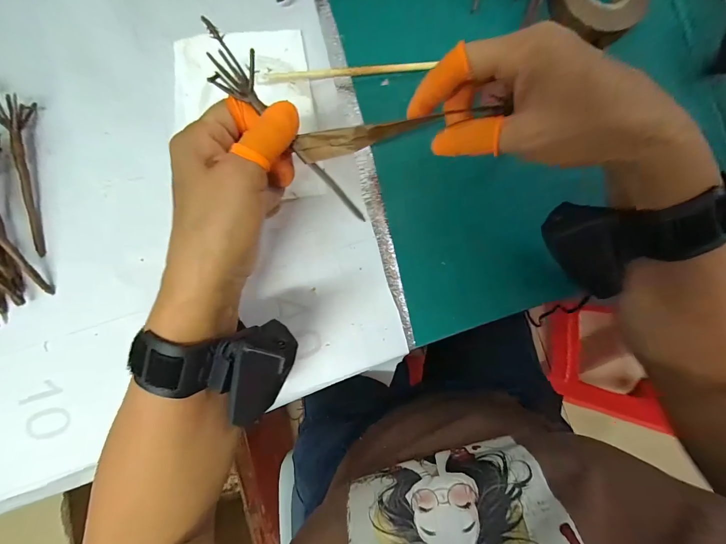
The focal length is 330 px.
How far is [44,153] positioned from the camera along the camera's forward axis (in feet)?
0.85

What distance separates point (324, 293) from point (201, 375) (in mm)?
107

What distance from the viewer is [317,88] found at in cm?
27.0

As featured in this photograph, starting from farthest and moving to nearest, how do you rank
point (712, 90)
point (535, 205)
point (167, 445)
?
point (712, 90)
point (535, 205)
point (167, 445)

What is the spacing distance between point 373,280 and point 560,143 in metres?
0.15

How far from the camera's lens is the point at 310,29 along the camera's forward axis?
0.886 feet

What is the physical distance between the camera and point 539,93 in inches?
6.72

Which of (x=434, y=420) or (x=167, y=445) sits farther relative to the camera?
(x=434, y=420)

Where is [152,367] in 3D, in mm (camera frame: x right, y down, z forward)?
(-118, 53, 183)

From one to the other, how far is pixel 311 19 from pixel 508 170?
0.668ft

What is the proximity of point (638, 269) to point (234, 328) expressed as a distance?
27.4 centimetres

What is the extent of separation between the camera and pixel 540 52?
6.36 inches

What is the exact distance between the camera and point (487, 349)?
18.24 inches

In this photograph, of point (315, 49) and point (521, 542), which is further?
point (315, 49)

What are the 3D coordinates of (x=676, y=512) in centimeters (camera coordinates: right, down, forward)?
(15.4, 11.8, 16.1)

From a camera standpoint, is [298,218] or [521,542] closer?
[521,542]

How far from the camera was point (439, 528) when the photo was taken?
0.614 feet

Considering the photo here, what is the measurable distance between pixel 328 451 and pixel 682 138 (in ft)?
1.39

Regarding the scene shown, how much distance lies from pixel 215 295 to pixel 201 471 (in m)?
0.12

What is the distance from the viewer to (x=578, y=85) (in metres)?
0.16

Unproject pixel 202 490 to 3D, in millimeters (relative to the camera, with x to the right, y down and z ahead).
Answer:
(-106, 144, 216)

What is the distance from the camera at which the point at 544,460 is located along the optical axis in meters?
0.21

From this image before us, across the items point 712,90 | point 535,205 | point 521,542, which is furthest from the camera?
point 712,90
